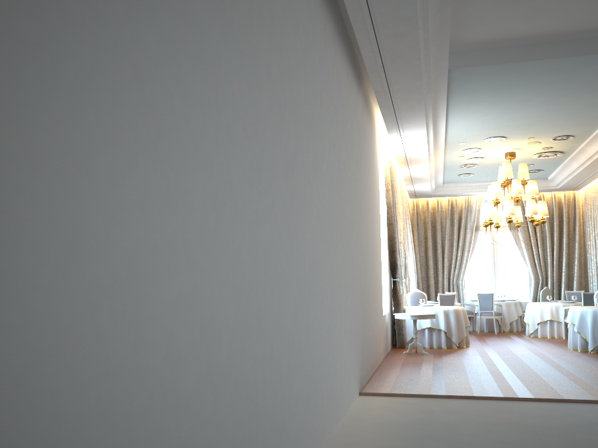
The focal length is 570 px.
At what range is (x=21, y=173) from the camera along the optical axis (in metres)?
1.42

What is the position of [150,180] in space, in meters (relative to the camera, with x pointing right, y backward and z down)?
(-0.54, -2.07, -0.16)

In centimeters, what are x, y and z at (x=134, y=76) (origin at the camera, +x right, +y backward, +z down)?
(-57, -199, -51)

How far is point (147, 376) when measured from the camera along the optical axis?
199cm

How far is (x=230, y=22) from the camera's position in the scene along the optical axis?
2.98 m

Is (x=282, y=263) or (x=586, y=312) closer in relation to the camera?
(x=282, y=263)

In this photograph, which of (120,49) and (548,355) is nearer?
(120,49)

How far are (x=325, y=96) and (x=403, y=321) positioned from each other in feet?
24.8

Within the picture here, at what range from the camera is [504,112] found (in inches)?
396

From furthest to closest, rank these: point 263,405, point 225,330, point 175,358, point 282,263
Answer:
point 282,263, point 263,405, point 225,330, point 175,358

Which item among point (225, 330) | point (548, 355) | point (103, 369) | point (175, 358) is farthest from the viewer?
point (548, 355)

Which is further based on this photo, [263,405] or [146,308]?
[263,405]

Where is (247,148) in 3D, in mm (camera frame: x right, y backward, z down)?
(-286, -3170, -421)

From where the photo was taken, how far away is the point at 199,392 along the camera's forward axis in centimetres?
241

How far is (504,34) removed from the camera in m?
7.50

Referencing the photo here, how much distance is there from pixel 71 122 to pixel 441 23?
5731mm

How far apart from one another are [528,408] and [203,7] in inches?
218

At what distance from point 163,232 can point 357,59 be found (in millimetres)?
6615

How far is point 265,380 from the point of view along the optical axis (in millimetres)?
3326

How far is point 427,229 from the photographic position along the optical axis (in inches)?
710

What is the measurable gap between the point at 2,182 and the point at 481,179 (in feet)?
53.2

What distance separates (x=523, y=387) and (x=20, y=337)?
714 cm

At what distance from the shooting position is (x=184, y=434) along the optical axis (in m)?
2.25
